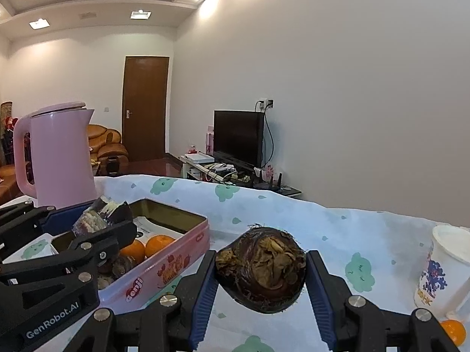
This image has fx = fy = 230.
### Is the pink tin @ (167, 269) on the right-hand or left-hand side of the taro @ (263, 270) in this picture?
Left.

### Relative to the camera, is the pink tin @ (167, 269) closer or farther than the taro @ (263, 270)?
Farther.

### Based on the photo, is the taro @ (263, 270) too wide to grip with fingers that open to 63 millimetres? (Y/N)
N.

